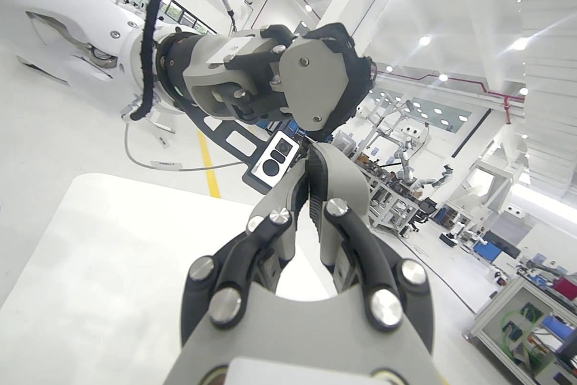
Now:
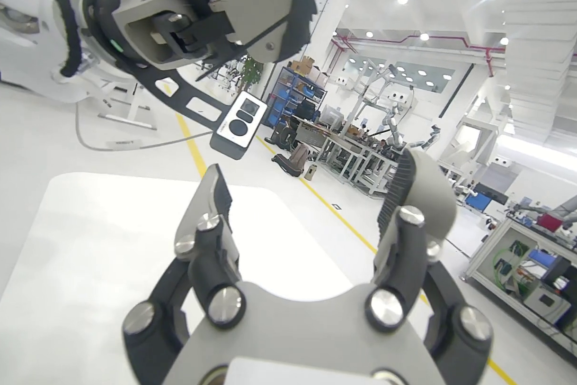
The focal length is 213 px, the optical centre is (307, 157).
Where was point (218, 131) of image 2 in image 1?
[252, 170]
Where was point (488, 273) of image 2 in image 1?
[495, 336]
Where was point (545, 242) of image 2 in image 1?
[562, 310]
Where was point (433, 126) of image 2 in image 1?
[445, 166]
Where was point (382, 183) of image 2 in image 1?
[387, 216]
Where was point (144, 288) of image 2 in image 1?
[144, 307]
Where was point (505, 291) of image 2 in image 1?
[514, 361]
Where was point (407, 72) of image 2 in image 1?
[423, 109]
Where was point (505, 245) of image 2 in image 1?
[516, 307]
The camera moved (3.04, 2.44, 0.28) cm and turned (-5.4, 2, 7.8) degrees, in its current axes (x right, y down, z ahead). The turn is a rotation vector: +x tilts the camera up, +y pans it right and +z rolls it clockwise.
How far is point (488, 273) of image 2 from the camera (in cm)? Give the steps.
In image 1: (495, 336)
Lens distortion: small
Without the rotation = (495, 336) rotated by (5.4, -2, -7.8) degrees = (490, 276)
Parallax in y = 276 − 273 = 3 px, too small to triangulate
Depth ≈ 244.2 cm
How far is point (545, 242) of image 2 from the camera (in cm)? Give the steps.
In image 1: (562, 310)
Lens distortion: small
Without the rotation = (562, 310) rotated by (5.4, -2, -7.8) degrees = (548, 245)
Parallax in x = 548 − 545 = 3 px, too small to triangulate
Depth ≈ 217.7 cm
